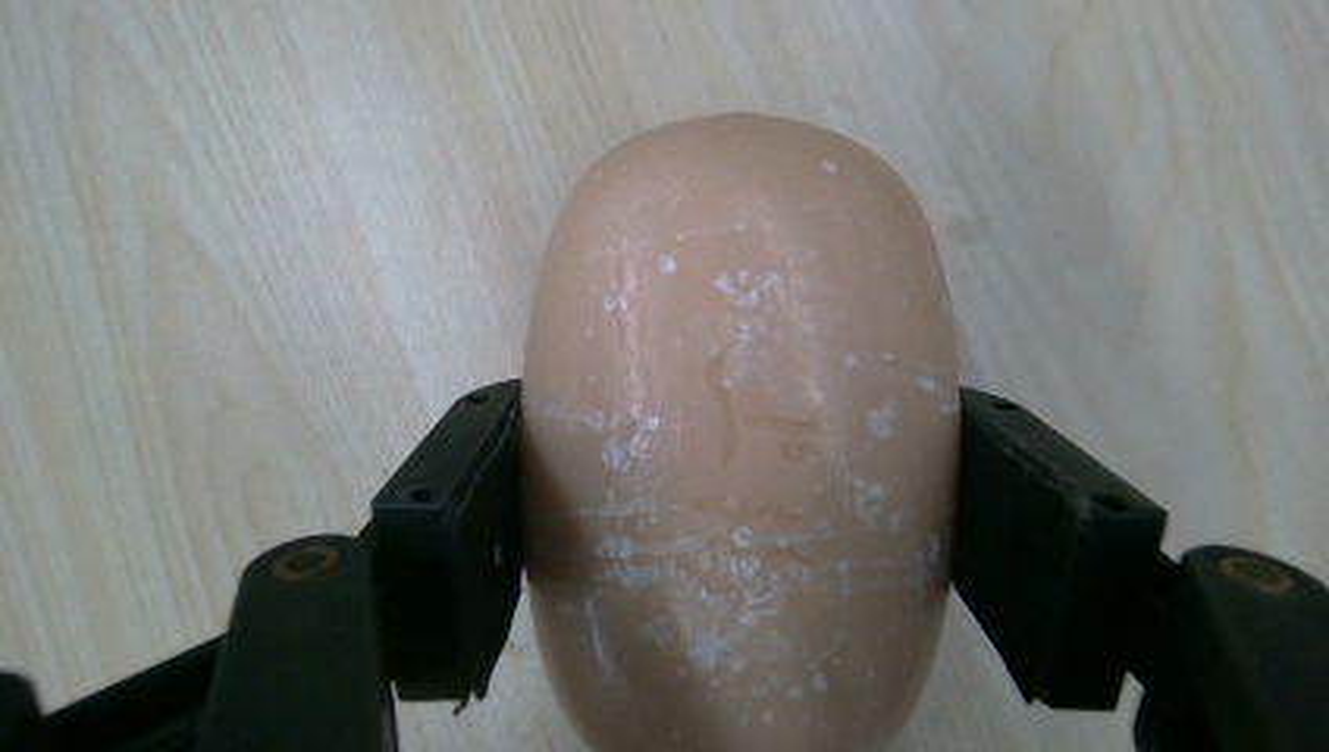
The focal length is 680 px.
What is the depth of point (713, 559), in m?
0.072
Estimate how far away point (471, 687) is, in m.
0.071
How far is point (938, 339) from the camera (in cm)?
8.0
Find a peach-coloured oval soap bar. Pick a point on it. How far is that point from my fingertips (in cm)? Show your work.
Where the fingertips would meet: pixel (717, 415), depth ~ 11.2 cm
Peach-coloured oval soap bar: pixel (741, 405), depth ~ 7.2 cm
Ahead = object depth - fingertip depth = 7.2 - 11.2 = -4.0 cm
Right of the fingertips ~ -0.1 cm
Down from the fingertips ~ -0.3 cm
Total distance = sqrt(ahead**2 + right**2 + down**2) = sqrt((-4.0)**2 + (-0.1)**2 + (-0.3)**2) = 4.0 cm
